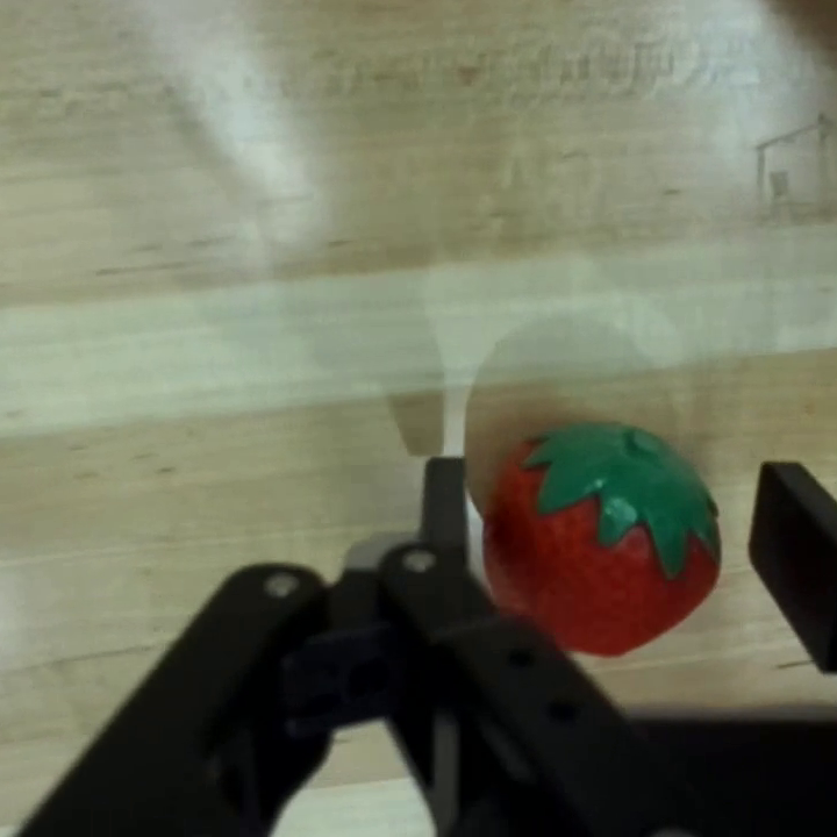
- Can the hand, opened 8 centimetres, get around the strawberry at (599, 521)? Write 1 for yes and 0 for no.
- 1
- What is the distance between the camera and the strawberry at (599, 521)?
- Depth: 5.7 inches.
